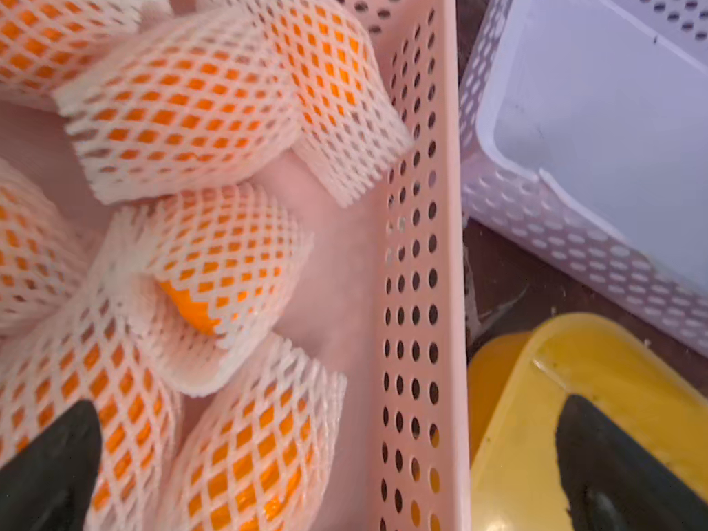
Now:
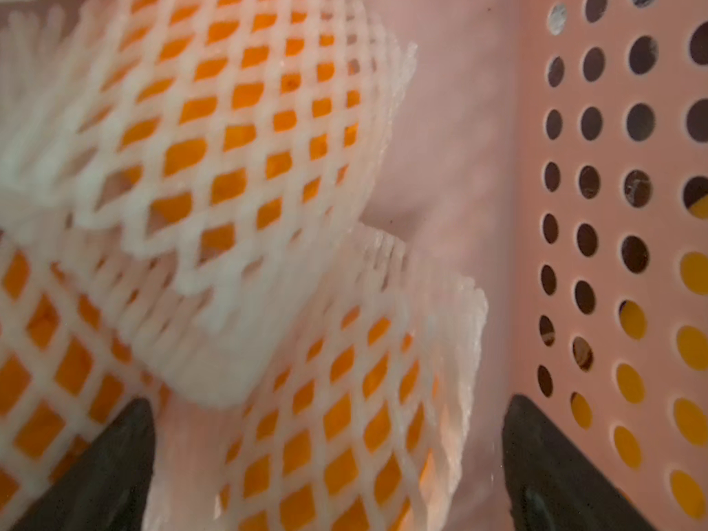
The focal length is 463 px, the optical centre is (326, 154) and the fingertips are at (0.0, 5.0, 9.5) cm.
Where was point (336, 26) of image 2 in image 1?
[272, 221]
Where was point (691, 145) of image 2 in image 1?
[429, 290]
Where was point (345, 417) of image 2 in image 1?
[270, 416]
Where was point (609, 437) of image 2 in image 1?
[409, 469]
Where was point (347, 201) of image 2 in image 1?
[271, 307]
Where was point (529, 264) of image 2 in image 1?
[379, 373]
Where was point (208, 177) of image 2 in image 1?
[219, 276]
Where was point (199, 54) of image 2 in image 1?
[215, 227]
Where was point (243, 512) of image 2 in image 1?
[213, 468]
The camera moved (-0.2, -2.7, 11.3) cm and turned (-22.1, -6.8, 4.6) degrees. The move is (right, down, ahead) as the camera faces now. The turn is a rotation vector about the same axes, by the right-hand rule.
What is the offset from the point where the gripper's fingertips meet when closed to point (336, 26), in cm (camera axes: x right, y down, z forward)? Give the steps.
Match in image 1: (272, 221)
Lens distortion: small, but non-square pixels can throw off triangulation
Depth by eye ≈ 10.6 cm
Right of the camera = (x − centre x) × depth ÷ focal length = (336 − 326) × 10.6 ÷ 463 = 0.2 cm
Down from the camera = (y − centre y) × depth ÷ focal length = (26 − 154) × 10.6 ÷ 463 = -2.9 cm
Offset = (right, down, depth) − fingertips = (0.2, -2.9, 10.6) − (0.0, 5.0, 9.5) = (0.2, -7.9, 1.1) cm
Would closing now pinch that exact spot? no
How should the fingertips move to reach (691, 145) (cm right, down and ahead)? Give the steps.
Match in image 1: (429, 290)
Lens distortion: small
Corrected for the turn = (429, 290) rotated by (22.1, 6.8, -4.6) degrees = (488, 98)
Shift in x = 488 − 691 = -203 px
Pixels from centre = 488 − 326 = 162 px
Depth = (focal length × move right − pixels from centre × move ahead) ÷ shift = (463 × (-0.2) − 162 × 11.3) ÷ (-203) = (-92.6 − 1830.6) ÷ (-203) = -1923.2 ÷ (-203) = 9.5 cm
Right of the camera = (x − centre x) × depth ÷ focal length = (691 − 326) × 9.5 ÷ 463 = 7.5 cm
Down from the camera = (y − centre y) × depth ÷ focal length = (145 − 154) × 9.5 ÷ 463 = -0.2 cm
Offset = (right, down, depth) − fingertips = (7.5, -0.2, 9.5) − (0.0, 5.0, 9.5) = (7.5, -5.2, 0.0) cm
Would closing now pinch that exact spot? no
